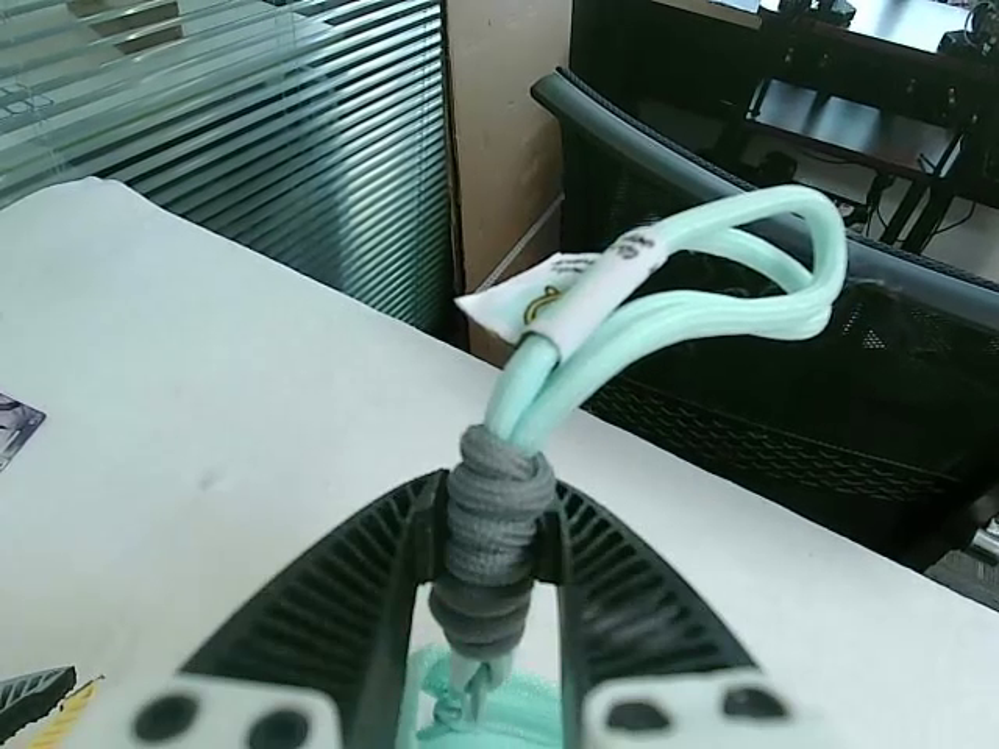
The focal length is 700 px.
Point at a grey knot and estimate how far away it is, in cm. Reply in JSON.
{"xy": [501, 487], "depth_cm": 12.2}
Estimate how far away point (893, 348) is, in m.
0.517
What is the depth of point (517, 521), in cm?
12.4
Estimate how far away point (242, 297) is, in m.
0.589
